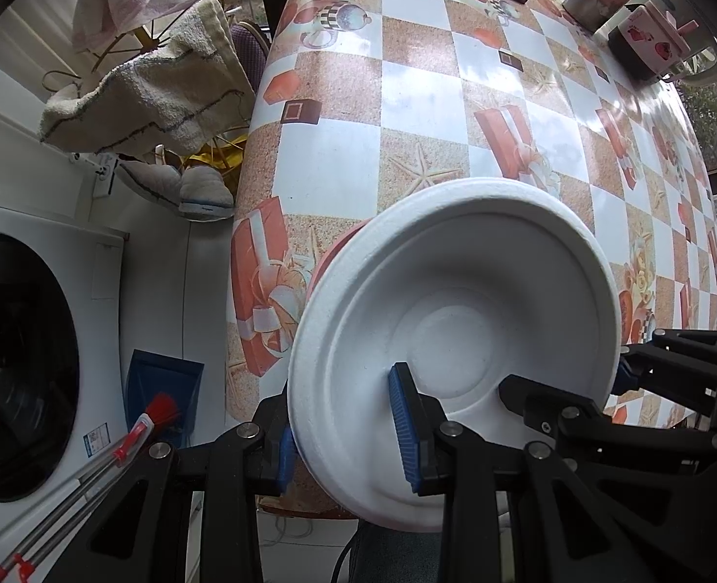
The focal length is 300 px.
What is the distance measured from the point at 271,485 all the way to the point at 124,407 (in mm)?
874

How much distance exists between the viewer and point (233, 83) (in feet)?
0.909

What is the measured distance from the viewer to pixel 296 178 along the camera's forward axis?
16.3 centimetres

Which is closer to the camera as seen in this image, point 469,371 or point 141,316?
point 469,371

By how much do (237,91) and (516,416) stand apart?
0.426 meters

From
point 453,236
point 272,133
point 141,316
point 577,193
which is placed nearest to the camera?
point 453,236

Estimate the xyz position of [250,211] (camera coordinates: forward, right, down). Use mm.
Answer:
(167, -64, -48)

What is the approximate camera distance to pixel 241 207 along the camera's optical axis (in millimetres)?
173

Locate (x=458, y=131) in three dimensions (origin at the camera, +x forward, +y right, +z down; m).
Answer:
(0.177, 0.069, -0.110)

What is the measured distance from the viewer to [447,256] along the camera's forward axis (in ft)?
0.362

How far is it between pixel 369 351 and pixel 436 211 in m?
0.059

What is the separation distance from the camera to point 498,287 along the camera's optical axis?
0.402 feet

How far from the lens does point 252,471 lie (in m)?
0.064

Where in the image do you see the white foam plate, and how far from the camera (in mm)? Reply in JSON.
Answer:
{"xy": [460, 345], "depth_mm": 129}

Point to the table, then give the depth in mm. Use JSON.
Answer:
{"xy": [426, 125], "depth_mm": 175}

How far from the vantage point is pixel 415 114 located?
17.5cm

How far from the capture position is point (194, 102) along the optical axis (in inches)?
10.20

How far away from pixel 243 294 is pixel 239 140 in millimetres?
583

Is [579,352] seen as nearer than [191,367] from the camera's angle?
Yes
